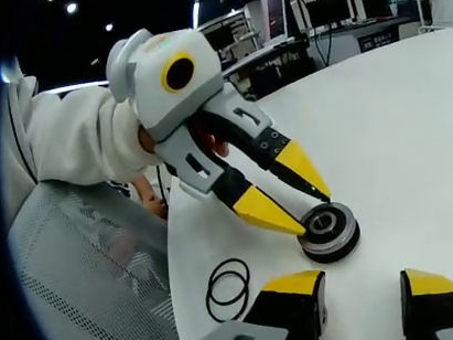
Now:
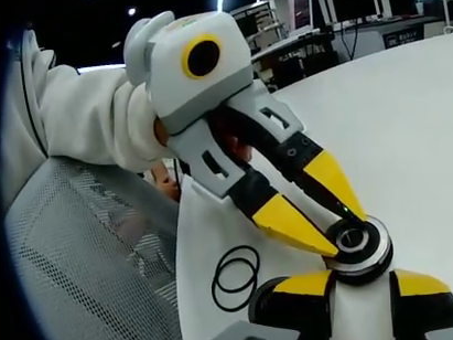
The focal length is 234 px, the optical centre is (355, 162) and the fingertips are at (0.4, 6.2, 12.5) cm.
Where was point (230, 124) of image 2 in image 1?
[208, 126]
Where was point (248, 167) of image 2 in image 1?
[226, 165]
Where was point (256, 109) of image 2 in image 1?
[229, 110]
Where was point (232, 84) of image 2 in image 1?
[206, 91]
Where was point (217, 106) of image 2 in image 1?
[195, 112]
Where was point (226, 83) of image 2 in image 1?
[201, 91]
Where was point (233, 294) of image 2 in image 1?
[226, 306]
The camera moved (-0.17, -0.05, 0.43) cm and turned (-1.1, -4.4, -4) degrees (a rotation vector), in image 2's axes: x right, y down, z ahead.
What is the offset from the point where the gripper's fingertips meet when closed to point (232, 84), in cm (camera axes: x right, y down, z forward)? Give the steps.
Same point in image 1: (206, 91)
Lens distortion: too large to triangulate
Estimated depth ≈ 13.9 cm
Right of the camera ≈ -8.5 cm
Down from the camera ≈ -5.4 cm
Offset = (right, down, depth) - fingertips = (-8.5, -5.4, 13.9) - (0.4, 6.2, 12.5) = (-8.9, -11.6, 1.4) cm
Would the fingertips close on that exact spot? no
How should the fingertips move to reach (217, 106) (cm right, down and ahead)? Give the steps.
Same point in image 1: (195, 112)
Lens distortion: too large to triangulate
Estimated depth ≈ 14.4 cm
Right of the camera ≈ -9.9 cm
Down from the camera ≈ -4.0 cm
Offset = (right, down, depth) - fingertips = (-9.9, -4.0, 14.4) - (0.4, 6.2, 12.5) = (-10.3, -10.2, 1.9) cm
Would the fingertips close on that exact spot? no
